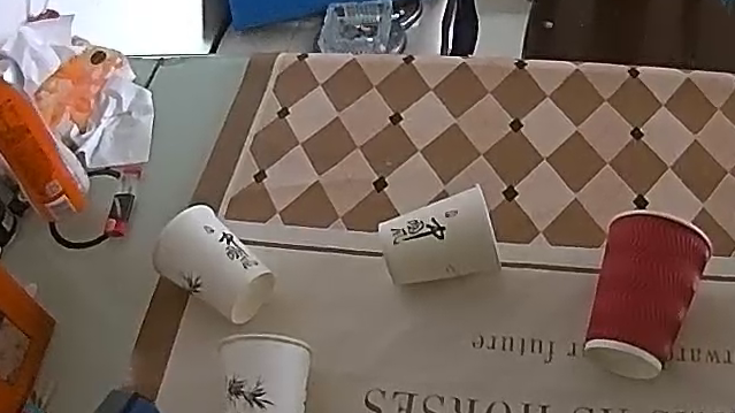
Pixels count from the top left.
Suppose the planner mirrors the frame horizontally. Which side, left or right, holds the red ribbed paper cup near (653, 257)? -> Left.
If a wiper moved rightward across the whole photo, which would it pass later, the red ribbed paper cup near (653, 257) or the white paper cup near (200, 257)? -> The red ribbed paper cup.
